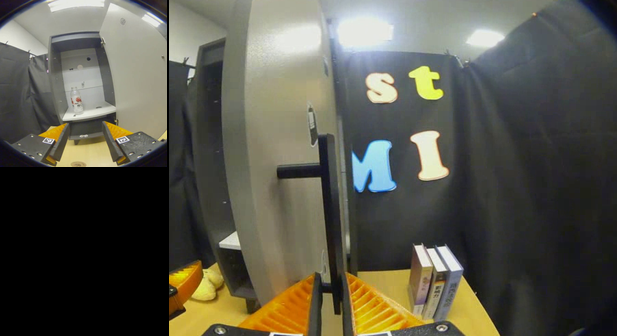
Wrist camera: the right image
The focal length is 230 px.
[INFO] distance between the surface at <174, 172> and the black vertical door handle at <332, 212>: 30.0 inches
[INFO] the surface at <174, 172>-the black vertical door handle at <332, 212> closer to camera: the black vertical door handle at <332, 212>
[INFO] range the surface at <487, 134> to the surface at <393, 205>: 24.2 inches
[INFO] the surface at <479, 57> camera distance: 41.9 inches
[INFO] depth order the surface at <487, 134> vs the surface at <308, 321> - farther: the surface at <487, 134>
